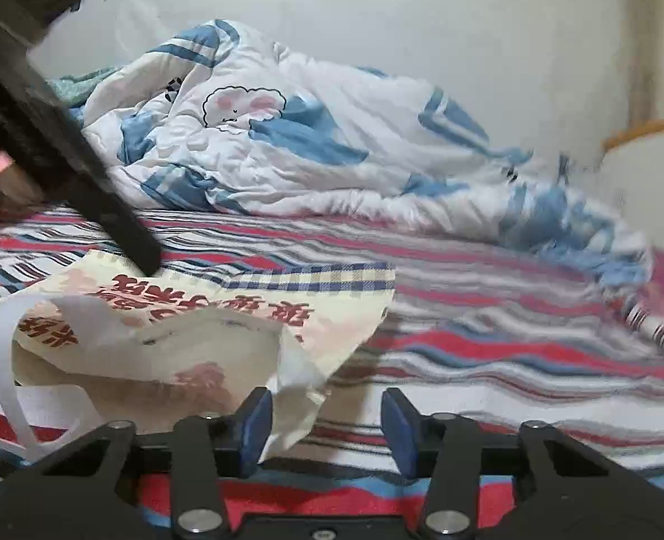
Query: Of the two, the rumpled blue-and-white quilt at (x=300, y=153) and the cream shopping bag at (x=222, y=322), which one is farther back?
Result: the rumpled blue-and-white quilt
Query: Which sits further from the lens, the point at (x=365, y=4) or the striped bed sheet at (x=519, y=367)?
Result: the point at (x=365, y=4)
Query: How far is it from the point at (x=58, y=234) over to the point at (x=365, y=4)?
Result: 119.4 centimeters
Query: dist the cream shopping bag at (x=222, y=322) to the striped bed sheet at (x=519, y=367)?
Result: 19.9 centimeters
Query: Please give distance of the rumpled blue-and-white quilt at (x=300, y=153) from the point at (x=524, y=363).
Result: 60.9 centimeters
Query: Tell me the distance from the viewpoint to the point at (x=653, y=389).
Result: 23.7 centimeters
Query: Where along the depth axis is the point at (x=215, y=116), counting from the camera?
Result: 82.0 centimeters
